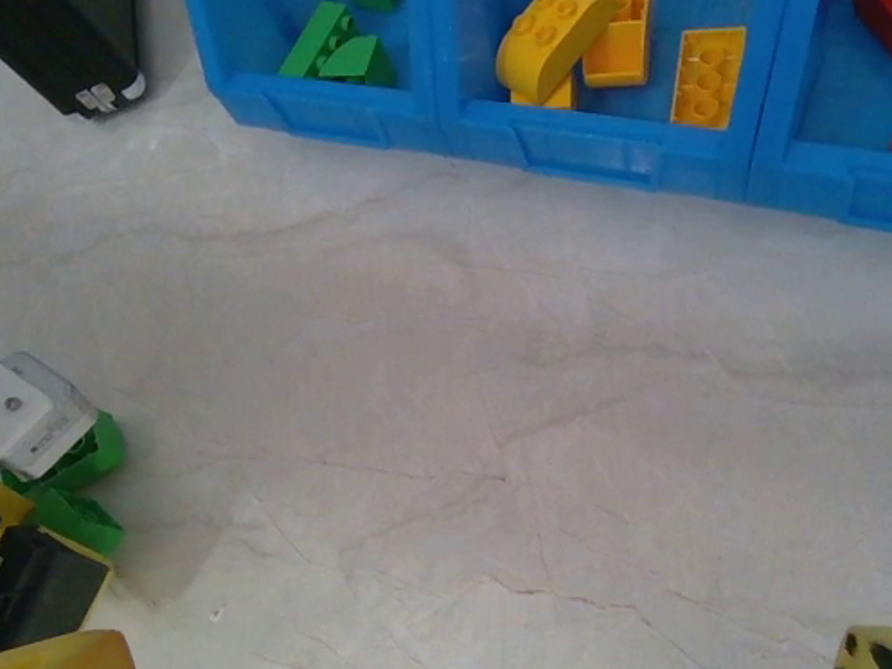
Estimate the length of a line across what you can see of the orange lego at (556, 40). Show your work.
Real size ≈ 3.6 cm
Edge pixels: (523, 13), (580, 59)
Apparent size = √((580 - 523)² + (59 - 13)²) = 73 px
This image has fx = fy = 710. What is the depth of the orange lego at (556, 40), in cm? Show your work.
Depth = focal length × real size / apparent size = 710 × 3.6 / 73 = 35.0 cm
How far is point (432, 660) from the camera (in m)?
0.32
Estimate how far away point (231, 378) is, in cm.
40.1
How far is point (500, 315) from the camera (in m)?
0.37
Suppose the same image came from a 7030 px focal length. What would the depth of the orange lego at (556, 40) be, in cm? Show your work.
Depth = focal length × real size / apparent size = 7030 × 3.6 / 73 = 346.7 cm
